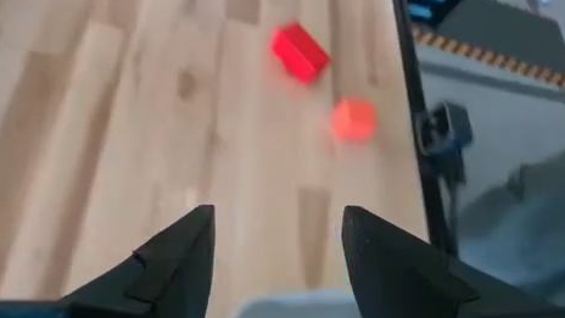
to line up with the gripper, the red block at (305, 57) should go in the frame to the left.
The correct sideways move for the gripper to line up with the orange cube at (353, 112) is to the right.
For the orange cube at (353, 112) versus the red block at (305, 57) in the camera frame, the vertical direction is down.
